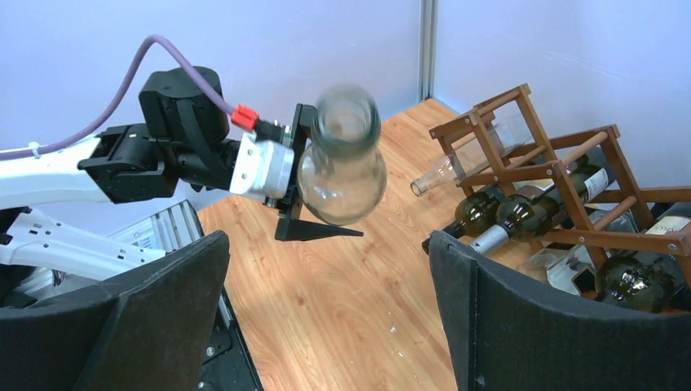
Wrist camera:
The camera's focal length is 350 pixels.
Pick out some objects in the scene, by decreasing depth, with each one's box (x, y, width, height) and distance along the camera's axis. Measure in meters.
1. dark green wine bottle: [421, 156, 167, 98]; 0.596 m
2. wooden wine rack: [429, 84, 262, 199]; 0.595 m
3. dark green wine bottle: [471, 147, 143, 107]; 0.493 m
4. dark green wine bottle: [595, 203, 96, 110]; 0.408 m

